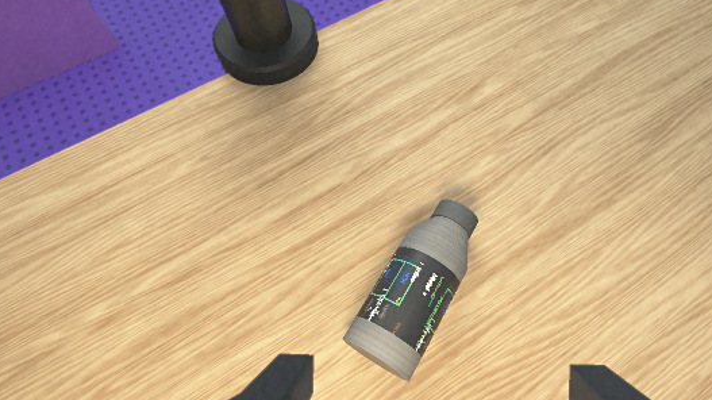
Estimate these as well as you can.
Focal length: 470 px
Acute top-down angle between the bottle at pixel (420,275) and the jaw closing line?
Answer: 62 degrees
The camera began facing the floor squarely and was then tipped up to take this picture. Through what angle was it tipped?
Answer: 25 degrees
